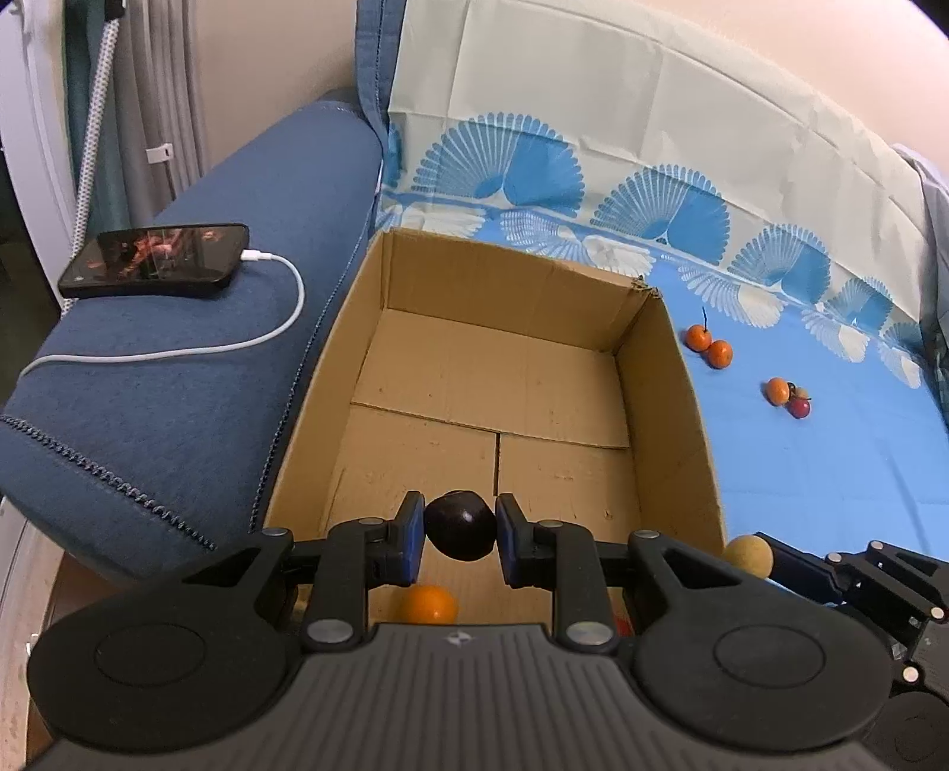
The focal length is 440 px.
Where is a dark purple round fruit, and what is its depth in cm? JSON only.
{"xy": [459, 520], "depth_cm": 13.0}
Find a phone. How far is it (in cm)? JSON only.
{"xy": [189, 261], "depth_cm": 26.3}
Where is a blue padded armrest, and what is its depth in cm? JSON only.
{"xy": [140, 467], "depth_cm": 19.5}
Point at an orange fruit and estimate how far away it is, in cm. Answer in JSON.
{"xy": [423, 603], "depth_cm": 25.9}
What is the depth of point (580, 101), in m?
0.547
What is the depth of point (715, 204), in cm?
63.0
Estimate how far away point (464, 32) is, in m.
0.488
